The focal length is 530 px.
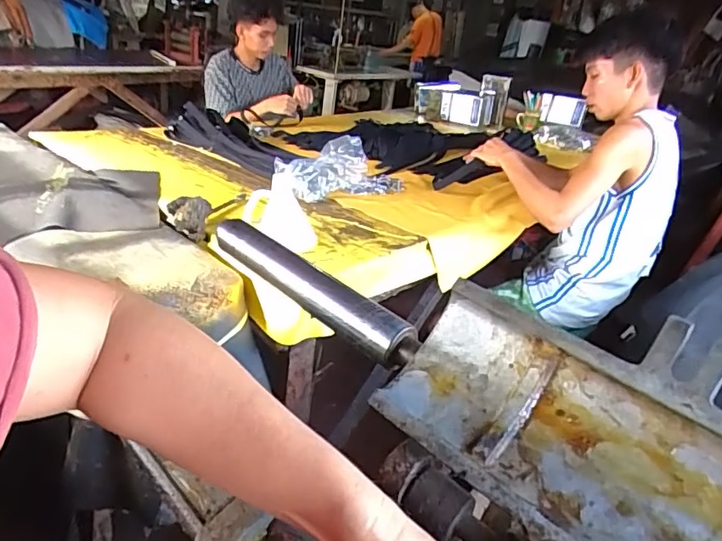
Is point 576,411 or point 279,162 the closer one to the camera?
point 576,411

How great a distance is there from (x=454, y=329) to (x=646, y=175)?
1233 millimetres

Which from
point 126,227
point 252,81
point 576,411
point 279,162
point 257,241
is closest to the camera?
point 576,411

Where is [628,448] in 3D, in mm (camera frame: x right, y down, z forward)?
(154, 102, 318)

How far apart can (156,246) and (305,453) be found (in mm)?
840

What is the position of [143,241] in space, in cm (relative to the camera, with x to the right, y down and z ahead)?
(-42.6, -5.7, 101.3)

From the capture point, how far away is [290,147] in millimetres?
2009

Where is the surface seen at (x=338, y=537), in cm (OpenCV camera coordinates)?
(-1.1, 12.9, 26.5)

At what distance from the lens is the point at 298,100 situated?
2412mm

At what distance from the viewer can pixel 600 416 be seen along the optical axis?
0.331m

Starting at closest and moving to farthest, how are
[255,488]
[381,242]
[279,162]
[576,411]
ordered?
[255,488] → [576,411] → [381,242] → [279,162]

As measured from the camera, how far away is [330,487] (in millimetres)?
264

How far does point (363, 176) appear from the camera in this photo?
4.997 feet

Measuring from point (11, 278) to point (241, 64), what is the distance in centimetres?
254.8

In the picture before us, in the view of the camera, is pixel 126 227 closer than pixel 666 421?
No

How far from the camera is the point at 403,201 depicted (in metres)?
1.505

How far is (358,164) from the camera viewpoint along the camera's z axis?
4.892 feet

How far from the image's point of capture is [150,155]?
5.381ft

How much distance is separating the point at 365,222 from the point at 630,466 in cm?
102.4

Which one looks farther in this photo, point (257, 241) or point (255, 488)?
point (257, 241)

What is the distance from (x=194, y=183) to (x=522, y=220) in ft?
3.103

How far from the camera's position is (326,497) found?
26.4 centimetres

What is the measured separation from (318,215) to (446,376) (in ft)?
3.192
